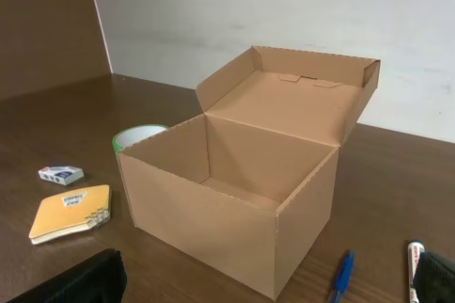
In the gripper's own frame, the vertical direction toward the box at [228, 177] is down.
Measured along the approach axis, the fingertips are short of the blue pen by 5.5 in.
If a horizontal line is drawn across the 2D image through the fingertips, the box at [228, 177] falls above it.
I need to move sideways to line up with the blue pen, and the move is 2.6 in right.
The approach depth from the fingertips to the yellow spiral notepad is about 9.0 in.
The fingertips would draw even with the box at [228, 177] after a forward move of 12.3 in.
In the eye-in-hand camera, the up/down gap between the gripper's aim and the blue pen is 6.3 in down.
